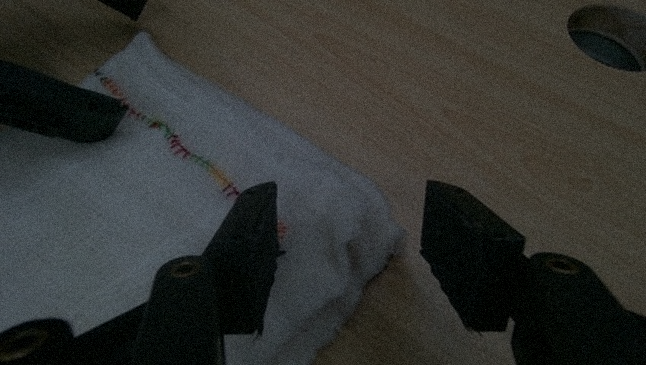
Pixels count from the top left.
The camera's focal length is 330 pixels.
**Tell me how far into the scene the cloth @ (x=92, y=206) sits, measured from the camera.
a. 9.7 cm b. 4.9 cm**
a

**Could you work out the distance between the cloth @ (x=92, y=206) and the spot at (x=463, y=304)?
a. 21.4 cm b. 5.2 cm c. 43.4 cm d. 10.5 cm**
d

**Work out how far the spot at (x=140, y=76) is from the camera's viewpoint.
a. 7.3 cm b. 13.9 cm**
b

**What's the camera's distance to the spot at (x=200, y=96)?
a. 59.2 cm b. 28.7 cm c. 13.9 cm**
c

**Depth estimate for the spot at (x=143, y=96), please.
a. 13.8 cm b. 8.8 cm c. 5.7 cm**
a

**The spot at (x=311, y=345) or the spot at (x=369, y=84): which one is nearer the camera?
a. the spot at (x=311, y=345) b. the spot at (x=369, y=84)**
a

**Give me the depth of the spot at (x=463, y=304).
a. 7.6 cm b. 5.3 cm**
a

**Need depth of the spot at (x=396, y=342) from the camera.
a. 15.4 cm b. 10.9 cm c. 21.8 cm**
b

